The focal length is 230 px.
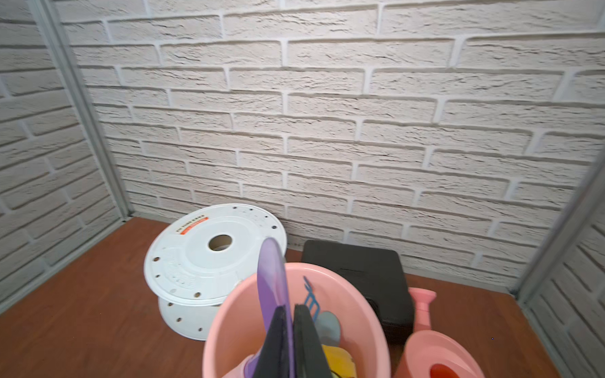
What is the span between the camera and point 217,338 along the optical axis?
10.77 inches

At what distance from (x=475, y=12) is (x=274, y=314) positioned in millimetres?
515

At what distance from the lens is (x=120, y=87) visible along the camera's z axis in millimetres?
621

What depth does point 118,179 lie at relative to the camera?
0.775 meters

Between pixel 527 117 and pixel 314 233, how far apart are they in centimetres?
49.3

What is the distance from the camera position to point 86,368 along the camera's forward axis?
1.294 ft

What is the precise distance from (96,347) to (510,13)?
90.8 cm

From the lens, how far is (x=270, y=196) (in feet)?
2.101

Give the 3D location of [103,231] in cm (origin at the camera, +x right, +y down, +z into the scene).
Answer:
(-67.2, 13.5, 73.8)

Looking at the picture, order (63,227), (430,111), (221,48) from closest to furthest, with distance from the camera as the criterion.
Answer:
(430,111) < (221,48) < (63,227)

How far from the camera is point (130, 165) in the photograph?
743 mm

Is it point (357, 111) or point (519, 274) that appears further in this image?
point (519, 274)

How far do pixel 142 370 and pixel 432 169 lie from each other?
0.671m

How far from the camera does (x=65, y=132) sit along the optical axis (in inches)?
24.63

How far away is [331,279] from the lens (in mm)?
360

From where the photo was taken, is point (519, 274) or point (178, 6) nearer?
point (178, 6)

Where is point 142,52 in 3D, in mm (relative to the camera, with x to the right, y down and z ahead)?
(-402, -318, 554)

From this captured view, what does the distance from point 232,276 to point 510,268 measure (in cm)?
63.3

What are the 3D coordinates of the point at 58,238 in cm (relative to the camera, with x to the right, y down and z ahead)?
(-71.0, 13.4, 62.6)

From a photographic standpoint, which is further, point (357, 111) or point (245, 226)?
point (245, 226)

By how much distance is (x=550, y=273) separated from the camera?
0.504m

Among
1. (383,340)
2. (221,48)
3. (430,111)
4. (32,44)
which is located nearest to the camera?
(383,340)

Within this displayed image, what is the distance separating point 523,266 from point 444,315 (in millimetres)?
222
